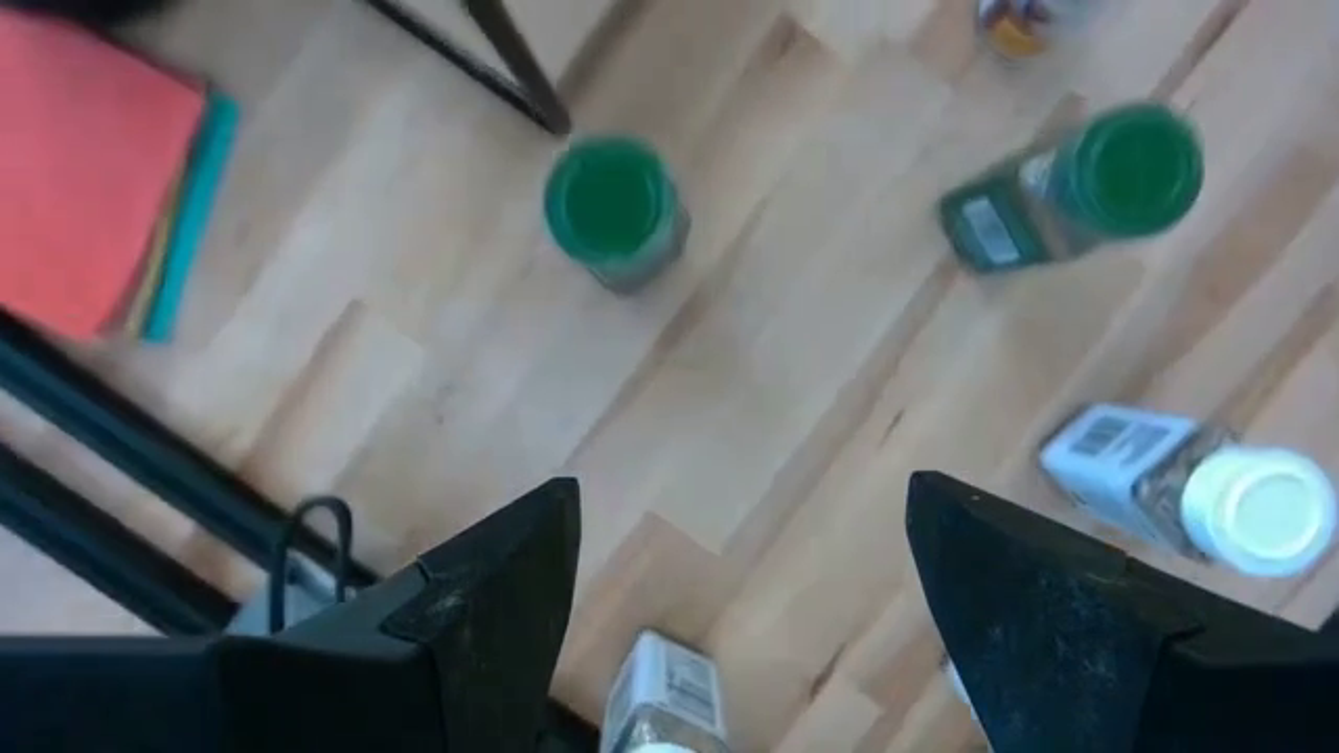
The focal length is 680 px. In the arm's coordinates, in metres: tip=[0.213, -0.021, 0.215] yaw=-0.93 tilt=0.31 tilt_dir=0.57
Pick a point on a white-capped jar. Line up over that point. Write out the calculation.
White-capped jar: at (660, 701)
Where the gripper would land: (687, 401)
Offset right in the picture ~ -0.013 m
Offset up in the picture ~ -0.118 m
Picture right, in the arm's axes = (cos(yaw), sin(yaw)) = (cos(-0.93), sin(-0.93)) = (0.598, -0.802)
Picture up, in the arm's axes = (-sin(yaw), cos(yaw)) = (0.802, 0.598)
Move = offset right * picture right + offset up * picture up = -0.013 * (0.598, -0.802) + (-0.118) * (0.802, 0.598) = (-0.102, -0.060) m
Target = tip + move = (0.213, -0.021) + (-0.102, -0.060) = (0.111, -0.081) m
Distance to move = sqrt((-0.102)**2 + (-0.060)**2) = 0.118 m
Already lined up (within 0.02 m)? 0.118 >= 0.02, so no
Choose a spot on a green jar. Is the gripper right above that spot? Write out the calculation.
Green jar: at (611, 201)
Where the gripper would land: (687, 401)
Offset right in the picture ~ -0.028 m
Offset up in the picture ~ 0.072 m
Picture right, in the arm's axes = (cos(yaw), sin(yaw)) = (cos(-0.93), sin(-0.93)) = (0.598, -0.802)
Picture up, in the arm's axes = (-sin(yaw), cos(yaw)) = (0.802, 0.598)
Move = offset right * picture right + offset up * picture up = -0.028 * (0.598, -0.802) + 0.072 * (0.802, 0.598) = (0.041, 0.066) m
Target = tip + move = (0.213, -0.021) + (0.041, 0.066) = (0.254, 0.045) m
Distance to move = sqrt(0.041**2 + 0.066**2) = 0.078 m
Lined up (within 0.02 m)? 0.078 >= 0.02, so no
